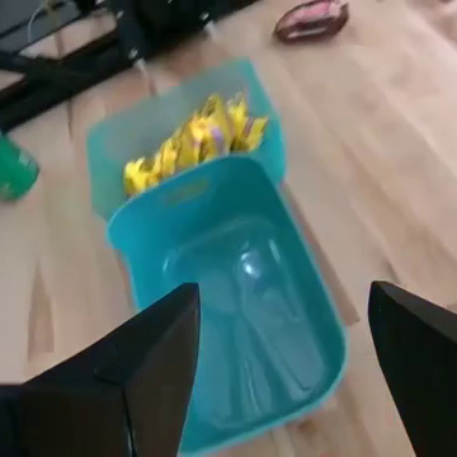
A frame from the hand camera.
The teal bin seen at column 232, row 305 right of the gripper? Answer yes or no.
No
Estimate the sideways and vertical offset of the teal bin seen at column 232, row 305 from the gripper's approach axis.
Left: 1.1 inches, then down: 5.3 inches
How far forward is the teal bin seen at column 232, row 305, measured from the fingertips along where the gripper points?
8.6 inches
